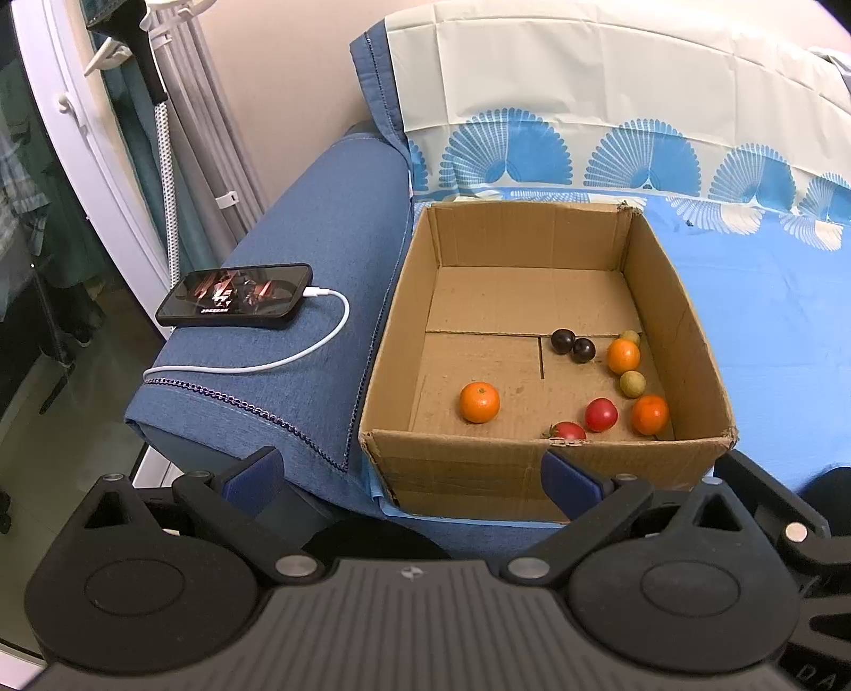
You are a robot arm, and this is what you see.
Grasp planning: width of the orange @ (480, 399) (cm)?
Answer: About 3.7 centimetres.
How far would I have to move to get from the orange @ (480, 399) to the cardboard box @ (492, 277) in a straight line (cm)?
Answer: About 22.0 centimetres.
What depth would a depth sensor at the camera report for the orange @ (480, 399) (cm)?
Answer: About 35.4 centimetres.
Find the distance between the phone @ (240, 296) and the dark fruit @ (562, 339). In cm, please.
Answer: About 32.7 centimetres.
